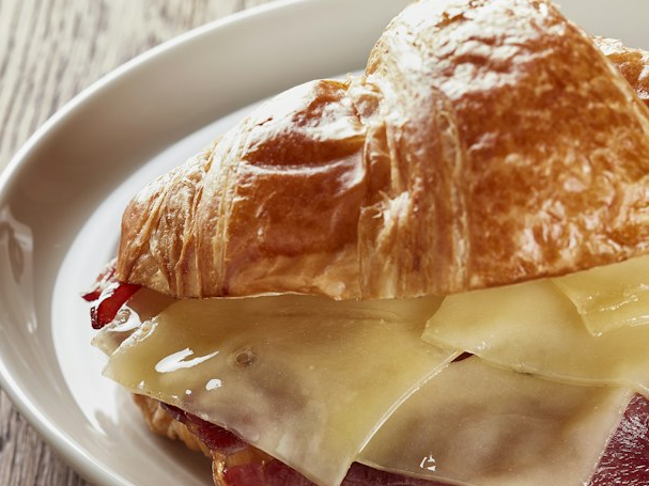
What depth would a depth sensor at the camera report for the croissant sandwich? (Unit: centimetres) Round it.
~41 cm
From the camera, how far is the melted cheese slice at (x=286, y=371)? (Unit: centimetres) Round it.
~41 cm
Please tell me the depth of the flaky croissant crust as seen from the camera. (Unit: centimetres) Round it.
~40 cm
